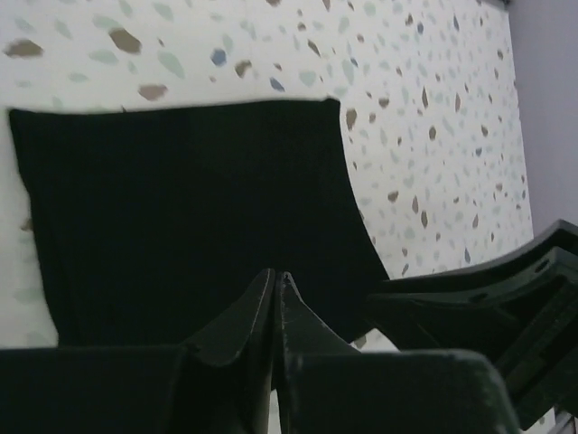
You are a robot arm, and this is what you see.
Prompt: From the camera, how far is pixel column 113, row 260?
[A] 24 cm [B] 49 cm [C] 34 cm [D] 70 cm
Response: A

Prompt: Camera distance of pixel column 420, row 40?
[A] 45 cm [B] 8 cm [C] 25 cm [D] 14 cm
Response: A

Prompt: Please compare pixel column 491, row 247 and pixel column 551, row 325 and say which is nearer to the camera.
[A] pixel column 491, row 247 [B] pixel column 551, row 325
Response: B

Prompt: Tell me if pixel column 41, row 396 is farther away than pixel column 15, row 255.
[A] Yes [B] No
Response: B

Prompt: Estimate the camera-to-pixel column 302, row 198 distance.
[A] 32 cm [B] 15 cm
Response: A

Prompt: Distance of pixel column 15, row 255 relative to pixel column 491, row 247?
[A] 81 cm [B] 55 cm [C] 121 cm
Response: B

